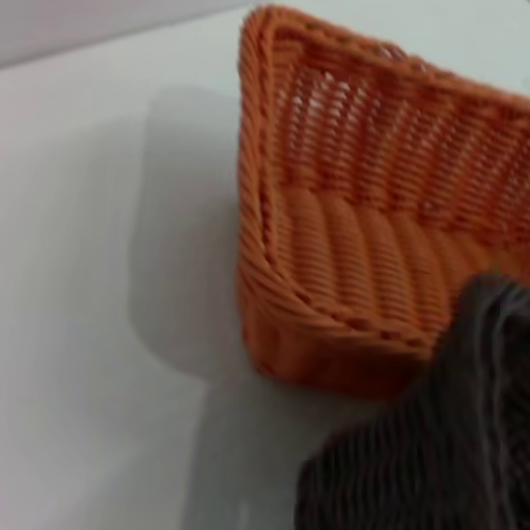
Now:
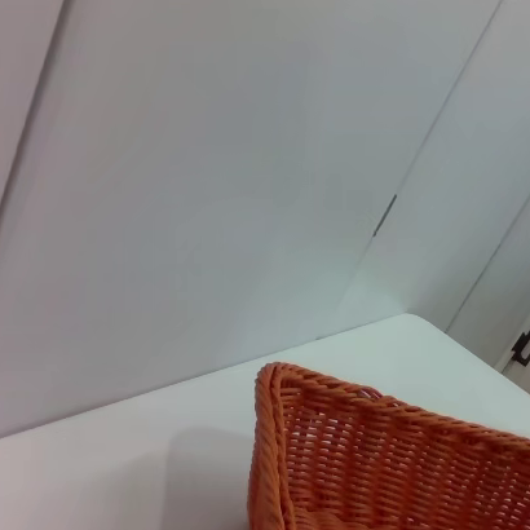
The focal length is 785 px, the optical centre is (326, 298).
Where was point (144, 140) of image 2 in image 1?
out of view
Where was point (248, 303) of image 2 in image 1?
out of view
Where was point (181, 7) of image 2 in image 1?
out of view
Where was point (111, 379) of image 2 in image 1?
[69, 19]
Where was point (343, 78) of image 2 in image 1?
out of view
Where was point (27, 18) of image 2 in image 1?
out of view
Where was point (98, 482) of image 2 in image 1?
[61, 146]
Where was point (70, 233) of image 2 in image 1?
out of view
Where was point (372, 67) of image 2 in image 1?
out of view
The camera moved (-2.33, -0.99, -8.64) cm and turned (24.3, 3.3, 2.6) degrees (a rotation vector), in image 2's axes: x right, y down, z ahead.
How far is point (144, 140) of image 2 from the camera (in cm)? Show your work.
Match in image 1: out of view, so can't triangulate
Depth ≈ 40.6 cm
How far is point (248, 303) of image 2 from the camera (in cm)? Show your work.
Match in image 1: out of view, so can't triangulate
Depth ≈ 60.6 cm
